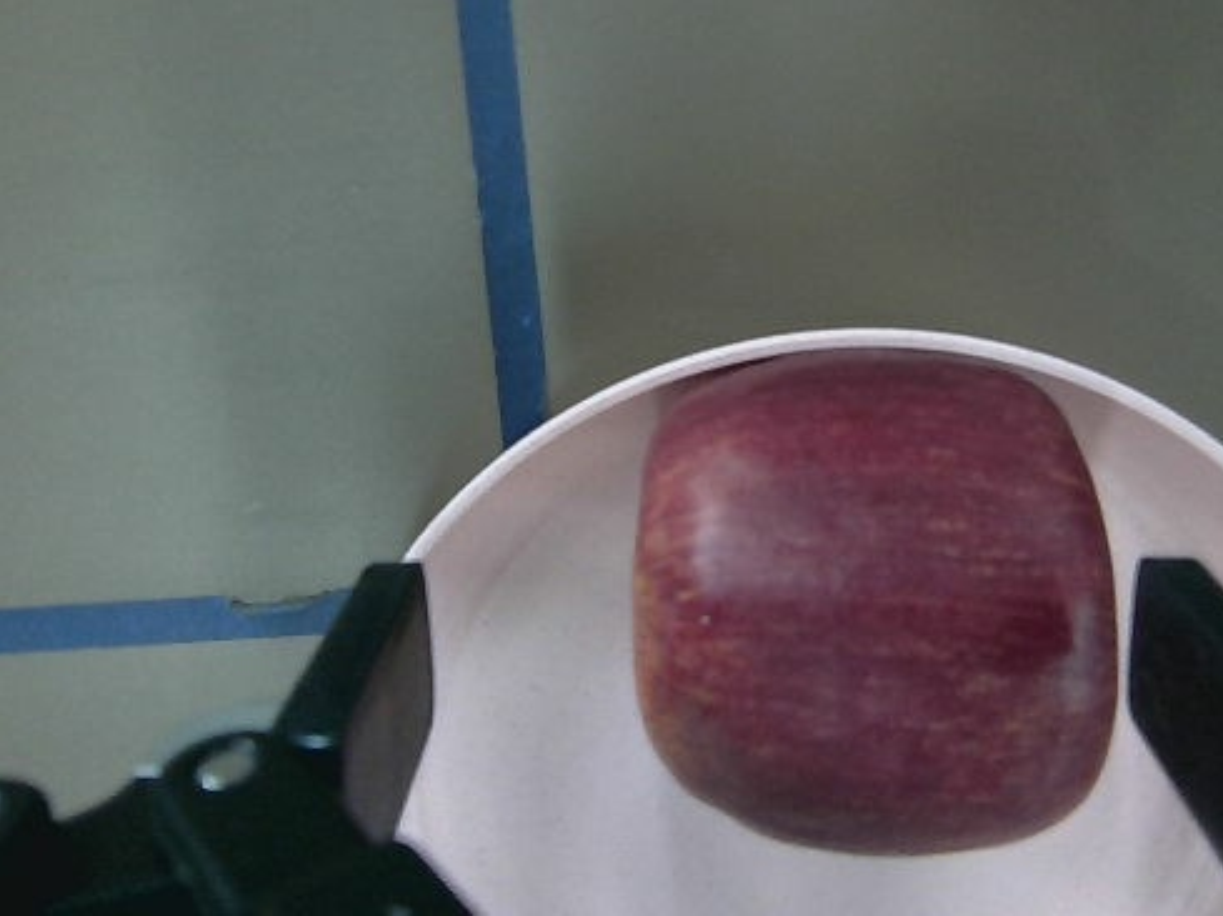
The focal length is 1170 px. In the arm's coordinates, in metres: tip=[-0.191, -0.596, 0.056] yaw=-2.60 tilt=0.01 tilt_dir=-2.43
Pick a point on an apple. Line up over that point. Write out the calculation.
Apple: at (876, 614)
Where the gripper would land: (777, 595)
Offset right in the image ≈ 0.012 m
Offset up in the image ≈ 0.001 m
Image right, in the arm's axes = (cos(yaw), sin(yaw)) = (cos(-2.60), sin(-2.60)) = (-0.857, -0.516)
Image up, in the arm's axes = (-sin(yaw), cos(yaw)) = (0.516, -0.857)
Move = offset right × image right + offset up × image up = 0.012 × (-0.857, -0.516) + 0.001 × (0.516, -0.857) = (-0.010, -0.007) m
New position = tip + move = (-0.191, -0.596) + (-0.010, -0.007) = (-0.201, -0.603) m
Distance to move = √((-0.010)² + (-0.007)²) = 0.012 m
Lined up already (within 0.02 m)? 0.012 < 0.02, so yes
